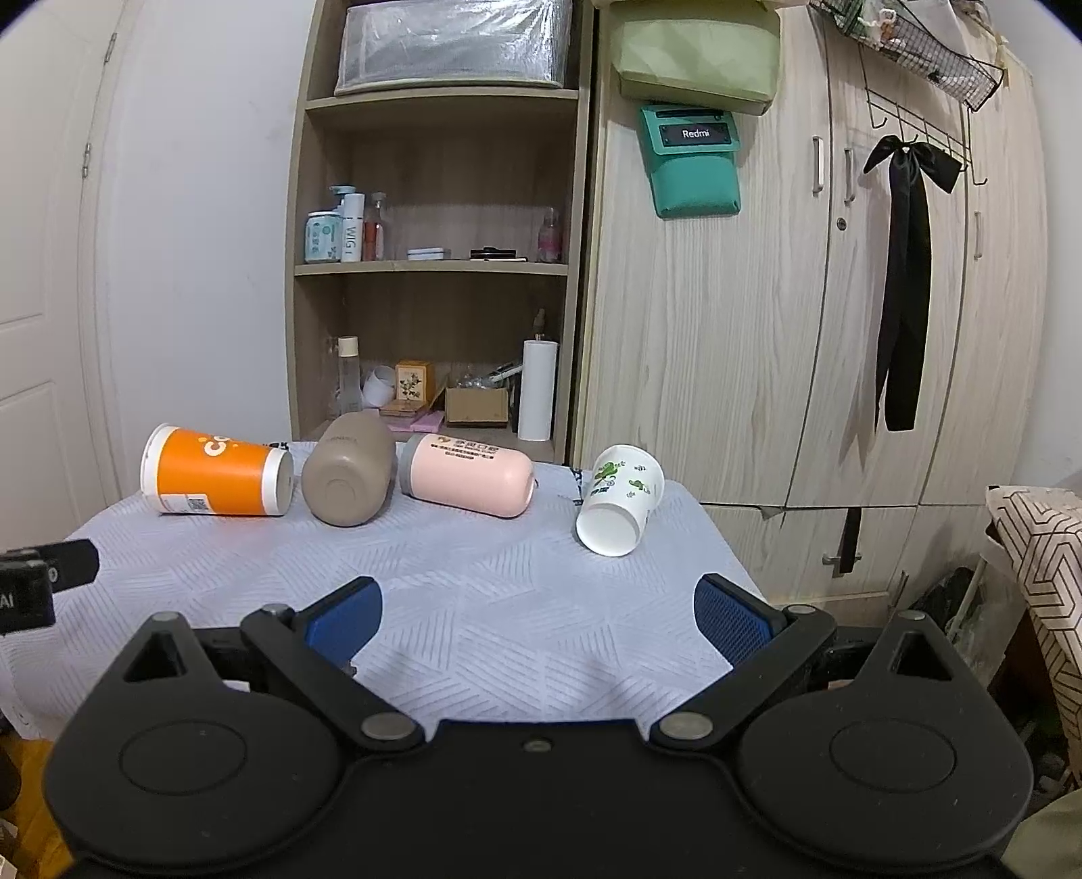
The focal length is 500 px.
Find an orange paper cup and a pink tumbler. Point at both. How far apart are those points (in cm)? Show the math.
Orange paper cup: pixel (218, 473), depth ≈ 37.8 cm
Pink tumbler: pixel (467, 467), depth ≈ 43.9 cm
Offset across the image ≈ 21.9 cm
Depth offset = 43.9 - 37.8 = 6.1 cm
Distance = √(offset across the image² + depth offset²) = √(21.9² + 6.1²) = 22.7 cm
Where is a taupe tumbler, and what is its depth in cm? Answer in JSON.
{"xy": [349, 470], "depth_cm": 39.1}
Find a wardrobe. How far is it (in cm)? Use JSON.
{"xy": [810, 304], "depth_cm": 71.0}
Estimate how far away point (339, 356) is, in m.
0.949
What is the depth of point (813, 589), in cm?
92.5
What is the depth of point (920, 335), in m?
0.596
